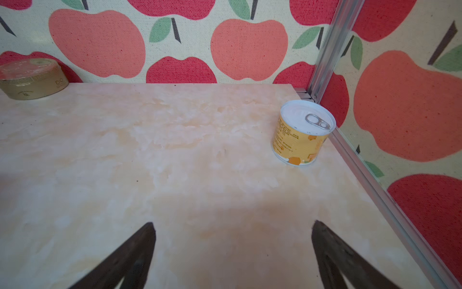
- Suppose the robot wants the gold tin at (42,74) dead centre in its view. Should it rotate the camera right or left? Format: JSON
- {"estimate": "left"}
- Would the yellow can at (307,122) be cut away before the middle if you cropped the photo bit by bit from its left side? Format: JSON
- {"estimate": "no"}
